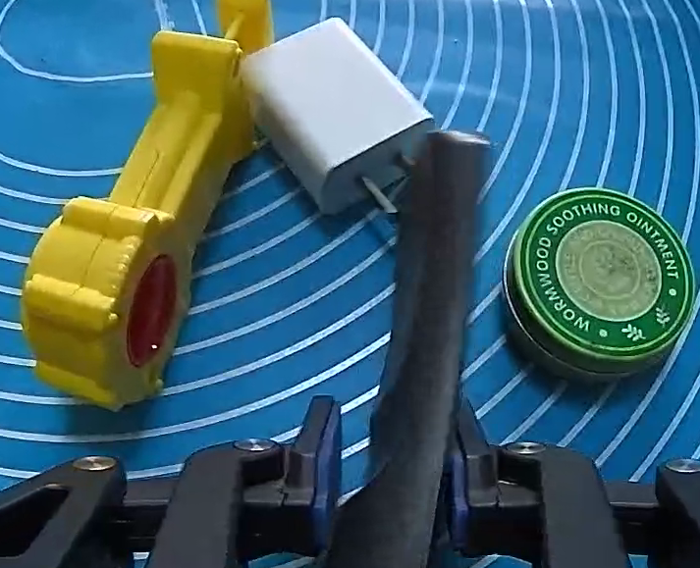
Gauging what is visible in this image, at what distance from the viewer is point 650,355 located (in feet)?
0.54

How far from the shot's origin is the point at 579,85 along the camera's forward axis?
223 millimetres

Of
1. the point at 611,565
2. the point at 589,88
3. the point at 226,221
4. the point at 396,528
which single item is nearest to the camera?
the point at 611,565

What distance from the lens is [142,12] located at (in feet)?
0.77

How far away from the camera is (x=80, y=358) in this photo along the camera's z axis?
147mm

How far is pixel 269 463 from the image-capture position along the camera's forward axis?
3.93 inches

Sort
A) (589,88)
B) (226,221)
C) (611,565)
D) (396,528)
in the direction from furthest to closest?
(589,88)
(226,221)
(396,528)
(611,565)

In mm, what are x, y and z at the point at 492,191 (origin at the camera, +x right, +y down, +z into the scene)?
(40, -26, 204)

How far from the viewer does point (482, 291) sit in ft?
0.62

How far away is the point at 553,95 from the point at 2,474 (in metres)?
0.19

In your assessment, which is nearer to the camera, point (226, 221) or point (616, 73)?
point (226, 221)

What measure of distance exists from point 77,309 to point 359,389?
71 mm

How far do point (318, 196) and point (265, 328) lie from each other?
0.119ft

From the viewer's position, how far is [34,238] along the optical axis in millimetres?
195

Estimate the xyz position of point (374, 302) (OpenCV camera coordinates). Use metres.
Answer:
(0.006, 0.005, 0.189)

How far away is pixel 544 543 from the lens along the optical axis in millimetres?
75

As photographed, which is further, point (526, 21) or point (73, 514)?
point (526, 21)

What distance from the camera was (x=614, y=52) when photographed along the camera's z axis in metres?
0.23

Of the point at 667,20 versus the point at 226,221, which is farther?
the point at 667,20

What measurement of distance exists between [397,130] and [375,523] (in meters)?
0.10

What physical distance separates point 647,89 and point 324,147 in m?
0.12

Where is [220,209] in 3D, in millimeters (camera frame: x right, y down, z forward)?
(-36, -20, 200)

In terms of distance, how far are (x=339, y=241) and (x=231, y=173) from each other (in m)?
0.04
